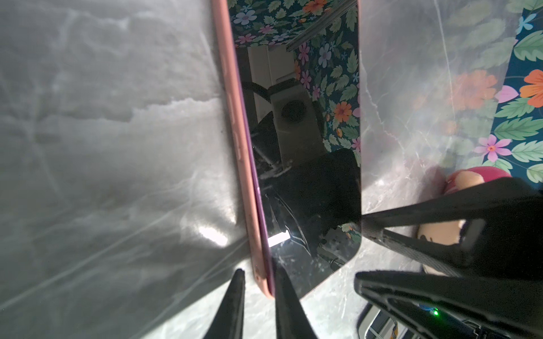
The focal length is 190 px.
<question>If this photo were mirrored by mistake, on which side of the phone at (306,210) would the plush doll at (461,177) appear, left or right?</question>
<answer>left</answer>
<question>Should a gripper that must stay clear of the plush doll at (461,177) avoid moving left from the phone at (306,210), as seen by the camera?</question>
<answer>no</answer>
